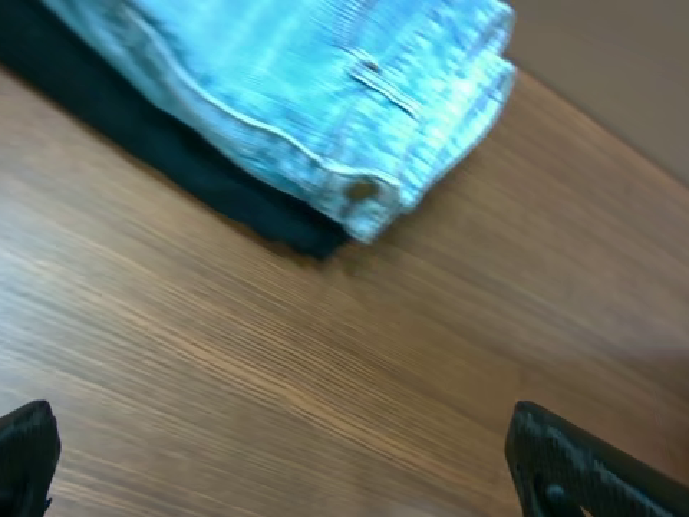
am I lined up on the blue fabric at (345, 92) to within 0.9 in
No.
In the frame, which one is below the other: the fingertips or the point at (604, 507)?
The point at (604, 507).
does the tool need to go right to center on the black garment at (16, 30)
No.
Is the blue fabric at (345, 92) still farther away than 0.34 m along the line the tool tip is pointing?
No.
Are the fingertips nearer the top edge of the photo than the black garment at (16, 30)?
No.
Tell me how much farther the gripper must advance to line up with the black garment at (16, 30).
Approximately 22 cm.
